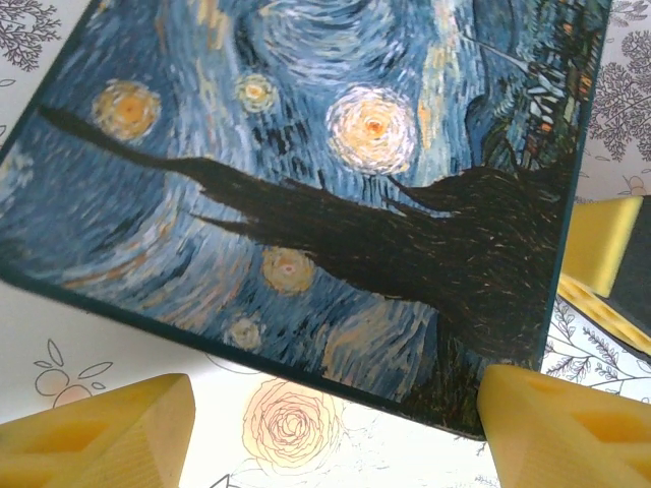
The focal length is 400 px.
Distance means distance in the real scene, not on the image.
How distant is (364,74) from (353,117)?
1.2cm

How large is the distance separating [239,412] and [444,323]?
9.3cm

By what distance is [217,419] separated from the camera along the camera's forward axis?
0.145 meters

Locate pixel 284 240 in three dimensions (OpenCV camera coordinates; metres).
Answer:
(-0.010, -0.001, 0.088)

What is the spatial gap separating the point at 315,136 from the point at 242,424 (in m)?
0.111

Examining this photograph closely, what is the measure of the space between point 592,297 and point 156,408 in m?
0.134

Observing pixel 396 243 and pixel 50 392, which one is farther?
pixel 50 392

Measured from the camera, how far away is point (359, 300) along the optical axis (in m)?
0.089

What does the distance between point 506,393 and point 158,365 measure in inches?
4.61

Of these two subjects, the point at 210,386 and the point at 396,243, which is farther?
the point at 210,386

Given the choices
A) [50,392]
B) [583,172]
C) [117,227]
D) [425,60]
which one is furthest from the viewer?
[583,172]

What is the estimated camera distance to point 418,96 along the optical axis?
10.2 centimetres

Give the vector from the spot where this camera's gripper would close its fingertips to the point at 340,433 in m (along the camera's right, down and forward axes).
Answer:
(0.003, 0.040, 0.062)

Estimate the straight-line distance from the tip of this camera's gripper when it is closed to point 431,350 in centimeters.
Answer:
2.4

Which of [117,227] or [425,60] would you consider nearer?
[117,227]

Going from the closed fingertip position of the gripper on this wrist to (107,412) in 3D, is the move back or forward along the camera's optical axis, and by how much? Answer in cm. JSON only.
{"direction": "back", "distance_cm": 2.2}

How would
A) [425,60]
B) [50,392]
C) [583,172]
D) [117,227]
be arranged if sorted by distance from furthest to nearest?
[583,172] > [50,392] > [425,60] > [117,227]

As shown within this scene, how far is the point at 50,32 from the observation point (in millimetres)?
152

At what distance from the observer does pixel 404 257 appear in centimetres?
9.3

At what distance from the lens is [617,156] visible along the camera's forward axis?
21.7cm

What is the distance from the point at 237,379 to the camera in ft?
0.489

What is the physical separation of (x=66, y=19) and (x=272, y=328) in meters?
0.157

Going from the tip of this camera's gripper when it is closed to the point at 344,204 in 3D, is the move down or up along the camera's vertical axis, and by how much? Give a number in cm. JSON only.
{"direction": "up", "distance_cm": 4.4}

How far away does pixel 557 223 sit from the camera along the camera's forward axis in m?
0.105

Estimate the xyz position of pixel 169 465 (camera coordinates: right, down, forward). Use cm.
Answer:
(-3.3, 4.6, 8.2)

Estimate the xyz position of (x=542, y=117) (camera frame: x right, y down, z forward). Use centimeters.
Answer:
(6.0, -3.6, 11.0)

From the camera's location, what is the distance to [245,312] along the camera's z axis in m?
0.083
